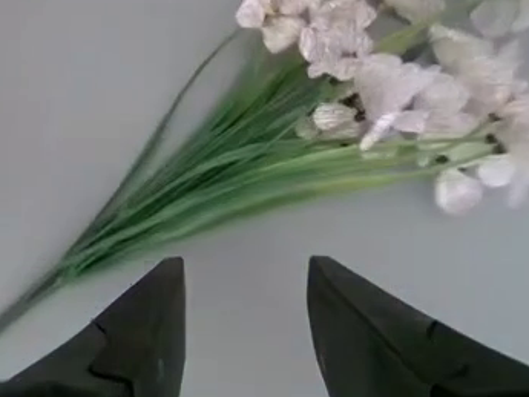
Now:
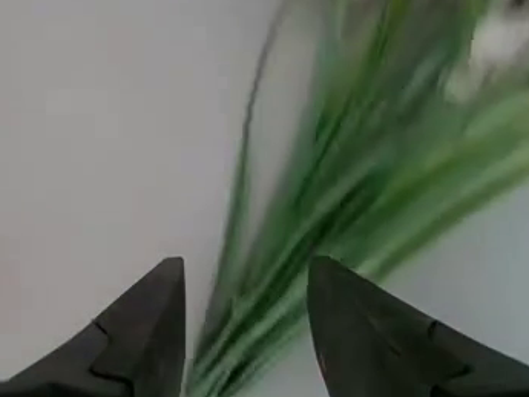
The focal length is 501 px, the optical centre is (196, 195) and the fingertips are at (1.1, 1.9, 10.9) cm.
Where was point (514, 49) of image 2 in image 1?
[334, 125]
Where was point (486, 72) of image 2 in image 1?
[319, 131]
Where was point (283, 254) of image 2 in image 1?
[166, 188]
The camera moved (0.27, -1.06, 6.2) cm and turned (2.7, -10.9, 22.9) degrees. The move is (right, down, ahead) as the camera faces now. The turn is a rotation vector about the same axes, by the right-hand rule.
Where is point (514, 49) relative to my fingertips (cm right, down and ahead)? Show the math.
Same point in image 1: (334, 125)
Lens distortion: small
Corrected for the turn = (334, 125) rotated by (-2.7, 10.9, -22.9) degrees = (402, 74)
Parallax in x = 402 - 514 = -112 px
Pixels from centre = 402 - 196 = 206 px
Depth = (focal length × move right - pixels from centre × move ahead) / parallax = (501 × 0.27 - 206 × 6.2) / (-112) = (135.27 - 1277.2) / (-112) = -1141.93 / (-112) = 10.2 cm
Right of the camera = (x - centre x) × depth / focal length = (514 - 196) × 10.2 / 501 = 6.5 cm
Down from the camera = (y - centre y) × depth / focal length = (49 - 195) × 10.2 / 501 = -3.0 cm
Offset = (right, down, depth) - fingertips = (6.5, -3.0, 10.2) - (1.1, 1.9, 10.9) = (5.4, -4.9, -0.7) cm
Is that point where the fingertips would close? no
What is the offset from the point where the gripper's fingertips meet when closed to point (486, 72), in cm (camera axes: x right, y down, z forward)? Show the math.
Same point in image 1: (319, 131)
Lens distortion: small
Corrected for the turn = (319, 131) rotated by (-2.7, 10.9, -22.9) degrees = (389, 87)
Parallax in x = 389 - 486 = -97 px
Pixels from centre = 389 - 196 = 193 px
Depth = (focal length × move right - pixels from centre × move ahead) / parallax = (501 × 0.27 - 193 × 6.2) / (-97) = (135.27 - 1196.6) / (-97) = -1061.33 / (-97) = 10.9 cm
Right of the camera = (x - centre x) × depth / focal length = (486 - 196) × 10.9 / 501 = 6.3 cm
Down from the camera = (y - centre y) × depth / focal length = (72 - 195) × 10.9 / 501 = -2.7 cm
Offset = (right, down, depth) - fingertips = (6.3, -2.7, 10.9) - (1.1, 1.9, 10.9) = (5.2, -4.6, 0.0) cm
Is that point where the fingertips would close? no
